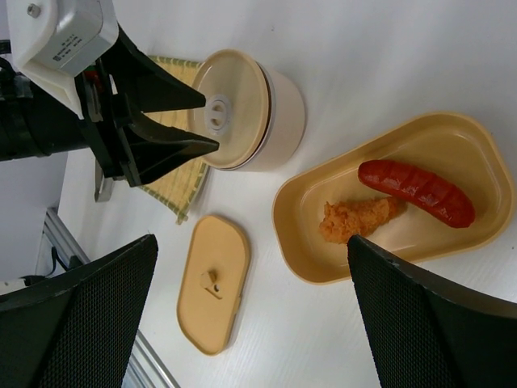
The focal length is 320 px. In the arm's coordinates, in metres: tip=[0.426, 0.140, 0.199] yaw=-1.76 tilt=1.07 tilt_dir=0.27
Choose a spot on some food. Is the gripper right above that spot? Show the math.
Food: pixel (347, 218)
Where the gripper would land: (362, 225)
Offset right in the picture ≈ -0.011 m
Offset up in the picture ≈ 0.006 m
Picture right, in the arm's axes = (cos(yaw), sin(yaw)) = (cos(-1.76), sin(-1.76)) = (-0.188, -0.982)
Picture up, in the arm's axes = (-sin(yaw), cos(yaw)) = (0.982, -0.188)
Move = offset right * picture right + offset up * picture up = -0.011 * (-0.188, -0.982) + 0.006 * (0.982, -0.188) = (0.008, 0.010) m
Goal = tip + move = (0.426, 0.140) + (0.008, 0.010) = (0.434, 0.150) m
Length of the move = sqrt(0.008^2 + 0.010^2) = 0.013 m
Lined up (within 0.02 m)? 0.013 < 0.02, so yes
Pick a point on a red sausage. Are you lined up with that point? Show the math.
Red sausage: pixel (402, 181)
Where the gripper would land: (362, 225)
Offset right in the picture ≈ 0.033 m
Offset up in the picture ≈ 0.036 m
Picture right, in the arm's axes = (cos(yaw), sin(yaw)) = (cos(-1.76), sin(-1.76)) = (-0.188, -0.982)
Picture up, in the arm's axes = (-sin(yaw), cos(yaw)) = (0.982, -0.188)
Move = offset right * picture right + offset up * picture up = 0.033 * (-0.188, -0.982) + 0.036 * (0.982, -0.188) = (0.029, -0.039) m
Goal = tip + move = (0.426, 0.140) + (0.029, -0.039) = (0.455, 0.101) m
Length of the move = sqrt(0.029^2 + (-0.039)^2) = 0.049 m
Lined up (within 0.02 m)? 0.049 >= 0.02, so no
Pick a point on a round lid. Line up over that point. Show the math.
Round lid: pixel (234, 117)
Where the gripper would land: (362, 225)
Offset right in the picture ≈ -0.110 m
Offset up in the picture ≈ 0.101 m
Picture right, in the arm's axes = (cos(yaw), sin(yaw)) = (cos(-1.76), sin(-1.76)) = (-0.188, -0.982)
Picture up, in the arm's axes = (-sin(yaw), cos(yaw)) = (0.982, -0.188)
Move = offset right * picture right + offset up * picture up = -0.110 * (-0.188, -0.982) + 0.101 * (0.982, -0.188) = (0.120, 0.089) m
Goal = tip + move = (0.426, 0.140) + (0.120, 0.089) = (0.546, 0.229) m
Length of the move = sqrt(0.120^2 + 0.089^2) = 0.149 m
Lined up before the move (within 0.02 m)? 0.149 >= 0.02, so no
